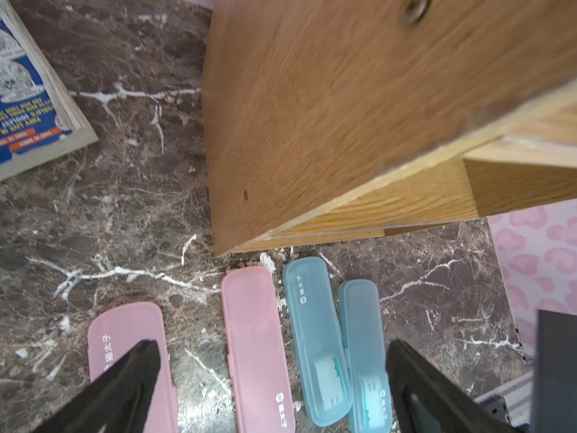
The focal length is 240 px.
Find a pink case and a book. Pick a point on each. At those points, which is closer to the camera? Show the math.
Pink case: pixel (256, 359), depth ≈ 32.0 cm
Book: pixel (9, 119), depth ≈ 26.2 cm
Depths: 26.2 < 32.0
Answer: book
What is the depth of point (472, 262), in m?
0.57
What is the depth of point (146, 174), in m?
0.33
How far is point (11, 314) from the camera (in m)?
0.25
